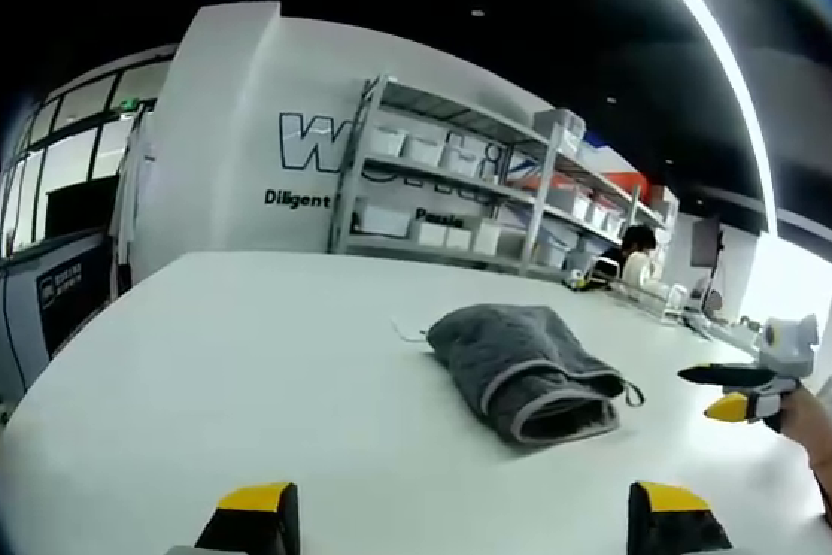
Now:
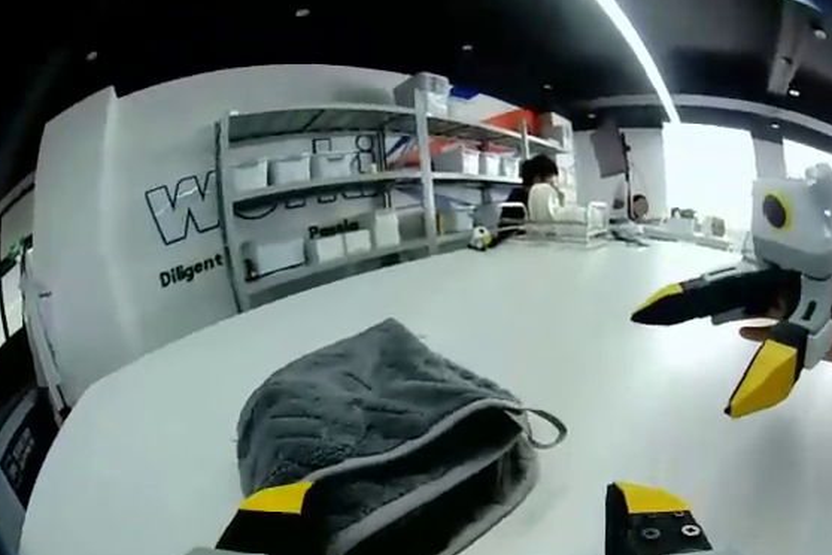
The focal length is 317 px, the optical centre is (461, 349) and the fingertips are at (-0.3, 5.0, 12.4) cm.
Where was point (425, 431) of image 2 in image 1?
[582, 372]
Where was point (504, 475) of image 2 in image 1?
[605, 412]
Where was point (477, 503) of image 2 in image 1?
[592, 418]
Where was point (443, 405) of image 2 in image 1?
[590, 360]
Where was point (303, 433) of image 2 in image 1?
[524, 343]
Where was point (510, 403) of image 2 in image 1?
[621, 377]
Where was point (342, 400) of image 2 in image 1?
[544, 337]
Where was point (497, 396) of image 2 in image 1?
[614, 369]
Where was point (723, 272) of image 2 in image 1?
[737, 364]
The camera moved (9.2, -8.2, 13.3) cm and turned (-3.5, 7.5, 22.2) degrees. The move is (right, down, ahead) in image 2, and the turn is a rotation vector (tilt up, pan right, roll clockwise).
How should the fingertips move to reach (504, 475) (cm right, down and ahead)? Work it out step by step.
Match in image 1: (605, 412)
Lens distortion: small
With the camera's turn undone = (605, 412) rotated by (3.5, -7.5, -22.2) degrees = (566, 342)
Disparity in y = 342 - 475 = -133 px
Pixels from centre = 342 - 349 = -7 px
Depth = (focal length · move down - pixels from centre · move ahead) / disparity = (317 · (-8.2) - (-7) · 13.3) / (-133) = (-2599.4 - (-93.1)) / (-133) = -2506.3 / (-133) = 18.8 cm
Right of the camera ≈ 2.8 cm
Down from the camera ≈ 8.0 cm
Offset = (right, down, depth) - fingertips = (2.8, 8.0, 18.8) - (-0.3, 5.0, 12.4) = (3.1, 3.0, 6.4) cm
Between the fingers? no
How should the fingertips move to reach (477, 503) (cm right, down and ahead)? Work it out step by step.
Match in image 1: (592, 418)
Lens distortion: too large to triangulate
Estimated depth ≈ 16.5 cm
Right of the camera ≈ 0.9 cm
Down from the camera ≈ 8.7 cm
Offset = (right, down, depth) - fingertips = (0.9, 8.7, 16.5) - (-0.3, 5.0, 12.4) = (1.2, 3.7, 4.1) cm
Between the fingers? no
